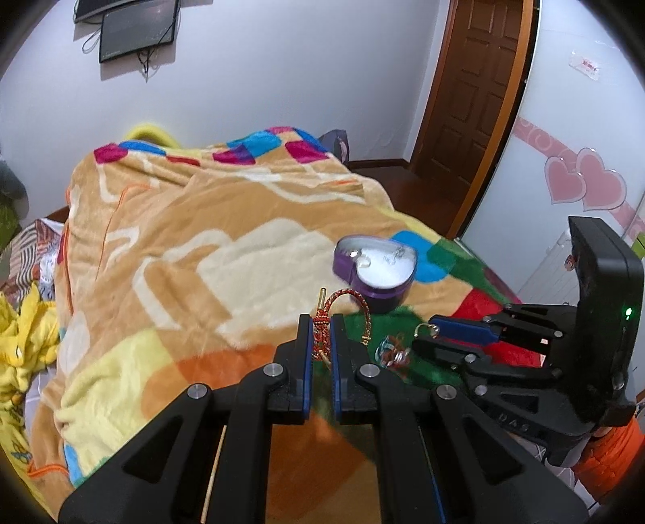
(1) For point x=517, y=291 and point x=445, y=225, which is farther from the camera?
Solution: point x=445, y=225
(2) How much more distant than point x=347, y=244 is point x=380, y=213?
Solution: 10.8 centimeters
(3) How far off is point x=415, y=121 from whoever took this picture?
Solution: 184.0 centimeters
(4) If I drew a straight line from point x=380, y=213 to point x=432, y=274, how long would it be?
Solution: 15.0 centimeters
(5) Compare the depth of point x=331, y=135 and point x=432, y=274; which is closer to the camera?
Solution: point x=432, y=274
